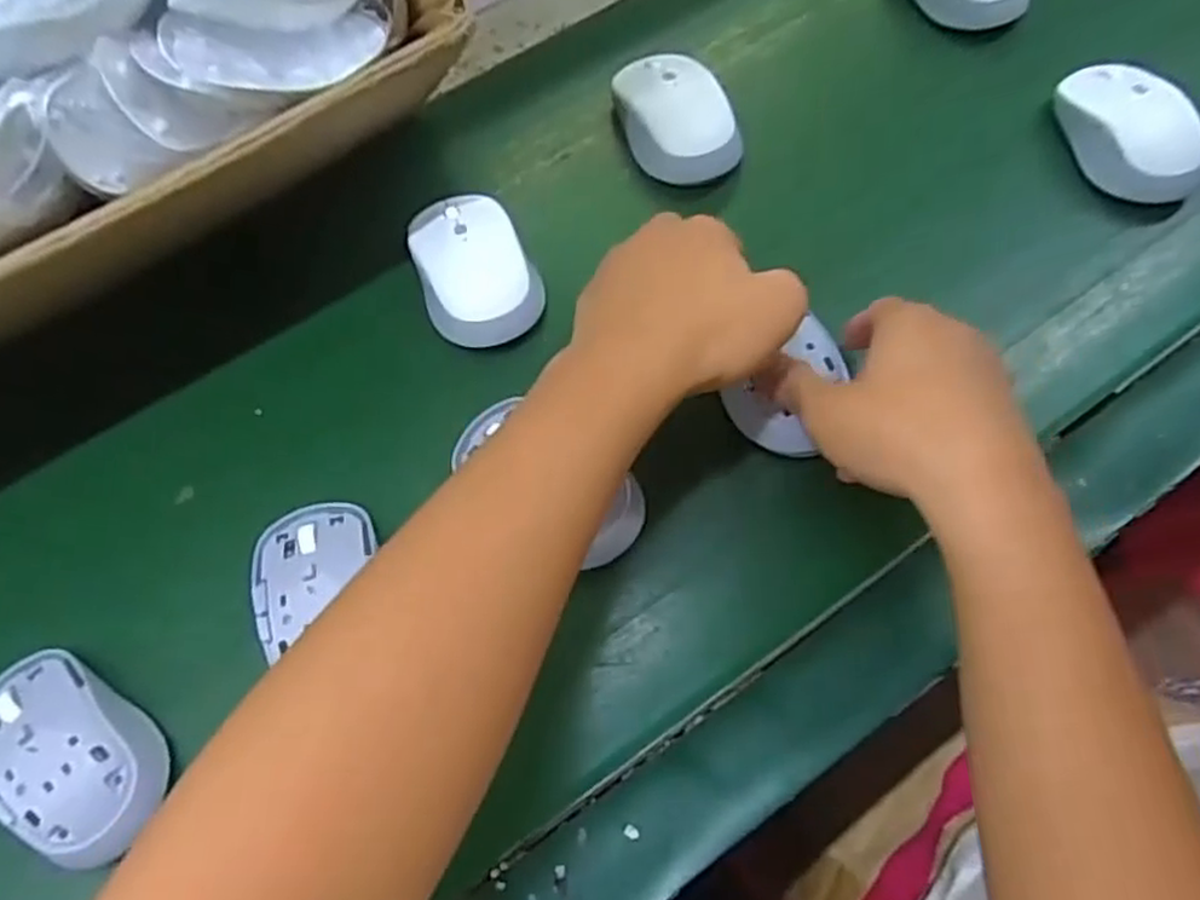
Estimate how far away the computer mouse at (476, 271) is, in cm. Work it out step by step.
Endpoints: (451, 196), (501, 345)
Physical span ≈ 8.8 cm
Span in pixels = √((501 − 451)² + (345 − 196)²) = 157 px
Focal length ≈ 860 px
Distance = focal length × physical span ÷ span in pixels = 860 × 8.8 ÷ 157 = 48.2 cm
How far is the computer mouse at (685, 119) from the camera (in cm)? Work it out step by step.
Endpoints: (652, 54), (702, 184)
Physical span ≈ 8.4 cm
Span in pixels = √((702 − 652)² + (184 − 54)²) = 139 px
Distance = focal length × physical span ÷ span in pixels = 860 × 8.4 ÷ 139 = 52.0 cm
